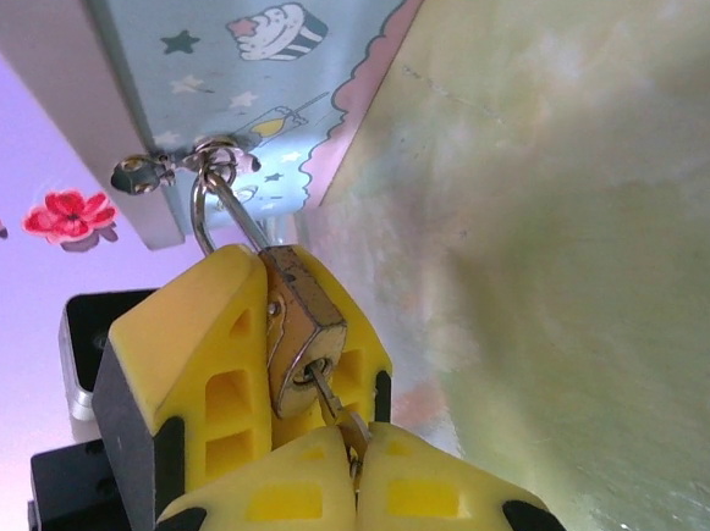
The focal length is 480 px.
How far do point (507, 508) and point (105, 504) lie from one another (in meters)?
0.11

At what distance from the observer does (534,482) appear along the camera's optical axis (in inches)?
3.87

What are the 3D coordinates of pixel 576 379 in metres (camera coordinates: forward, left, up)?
(0.078, -0.036, -0.019)

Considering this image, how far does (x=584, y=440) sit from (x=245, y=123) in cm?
10.2

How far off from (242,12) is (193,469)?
3.36 inches

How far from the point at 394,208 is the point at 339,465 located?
7.8cm

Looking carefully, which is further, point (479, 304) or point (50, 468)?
point (50, 468)

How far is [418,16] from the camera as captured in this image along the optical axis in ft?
0.32

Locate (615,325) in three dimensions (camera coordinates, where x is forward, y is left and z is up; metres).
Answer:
(0.068, -0.037, -0.009)

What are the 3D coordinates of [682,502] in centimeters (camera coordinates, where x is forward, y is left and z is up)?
(6.4, -4.4, -3.2)

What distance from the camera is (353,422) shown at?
9.0 centimetres

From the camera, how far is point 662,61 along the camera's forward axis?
0.05 metres

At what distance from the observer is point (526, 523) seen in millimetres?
61

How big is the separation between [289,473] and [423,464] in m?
0.02

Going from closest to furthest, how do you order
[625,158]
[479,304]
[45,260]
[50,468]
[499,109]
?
1. [625,158]
2. [499,109]
3. [479,304]
4. [50,468]
5. [45,260]

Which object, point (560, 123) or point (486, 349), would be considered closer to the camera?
point (560, 123)

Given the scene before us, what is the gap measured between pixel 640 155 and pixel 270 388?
3.09 inches

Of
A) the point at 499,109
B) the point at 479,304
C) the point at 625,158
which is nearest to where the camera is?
the point at 625,158

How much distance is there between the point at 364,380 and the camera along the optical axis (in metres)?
0.12

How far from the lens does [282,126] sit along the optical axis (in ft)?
0.42

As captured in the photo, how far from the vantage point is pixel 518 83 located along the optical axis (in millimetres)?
74

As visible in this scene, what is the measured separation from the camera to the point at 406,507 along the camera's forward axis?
0.232 feet

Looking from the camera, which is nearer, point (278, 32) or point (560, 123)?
point (560, 123)
